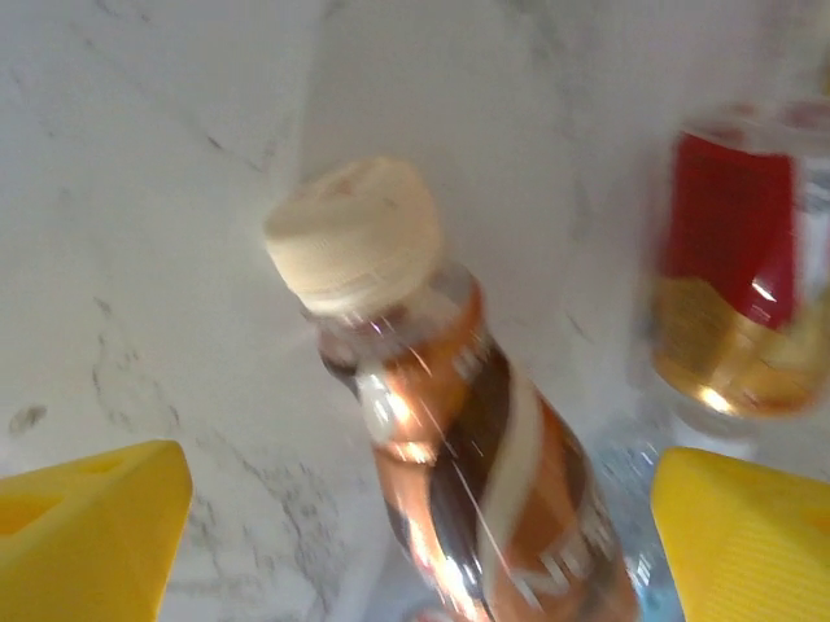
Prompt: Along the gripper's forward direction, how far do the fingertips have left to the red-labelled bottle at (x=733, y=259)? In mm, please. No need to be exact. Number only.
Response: 69

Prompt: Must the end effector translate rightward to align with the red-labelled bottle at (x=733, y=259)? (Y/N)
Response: Y

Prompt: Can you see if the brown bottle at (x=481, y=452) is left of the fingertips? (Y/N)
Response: N

